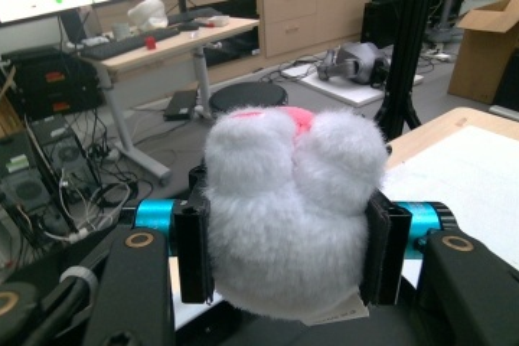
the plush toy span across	4.1 cm
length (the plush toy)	5.8 cm
